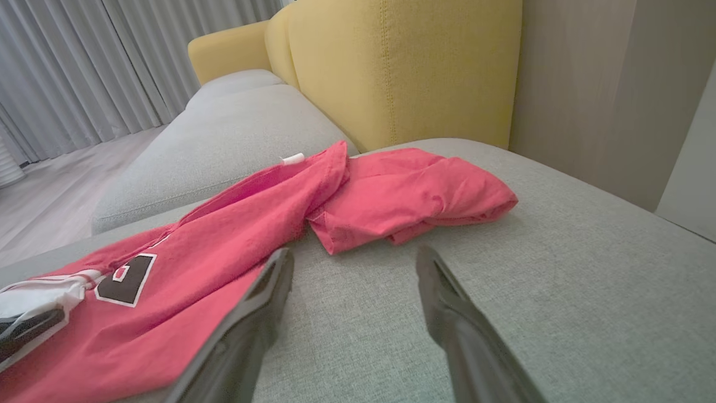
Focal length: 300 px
- Camera distance of the cushion at [572, 295]? [millimetres] Answer in JSON.
- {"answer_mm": 193}
- Locate the garment with one point. Answer in JSON.
- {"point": [411, 196]}
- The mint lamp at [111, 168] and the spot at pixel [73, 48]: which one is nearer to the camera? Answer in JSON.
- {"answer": null}
